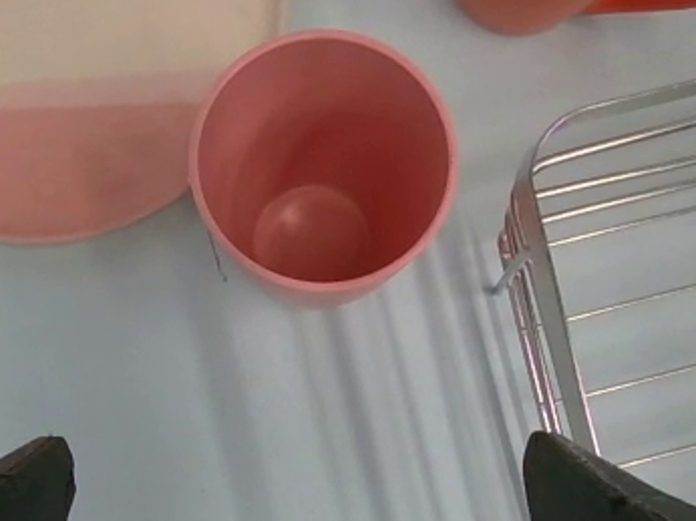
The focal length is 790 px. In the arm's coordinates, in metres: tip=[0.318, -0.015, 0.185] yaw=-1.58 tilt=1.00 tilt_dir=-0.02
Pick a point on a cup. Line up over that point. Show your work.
Cup: at (322, 167)
Where the gripper would land: (299, 457)
Error right in the image ~ 0.011 m
Error up in the image ~ 0.114 m
Image right, in the arm's axes = (cos(yaw), sin(yaw)) = (cos(-1.58), sin(-1.58)) = (-0.009, -1.000)
Image up, in the arm's axes = (-sin(yaw), cos(yaw)) = (1.000, -0.009)
Move = error right * image right + error up * image up = 0.011 * (-0.009, -1.000) + 0.114 * (1.000, -0.009) = (0.114, -0.012) m
Goal = tip + move = (0.318, -0.015) + (0.114, -0.012) = (0.432, -0.027) m
Length of the move = sqrt(0.114**2 + (-0.012)**2) = 0.115 m
Lined up to begin with (within 0.02 m)? 0.115 >= 0.02, so no
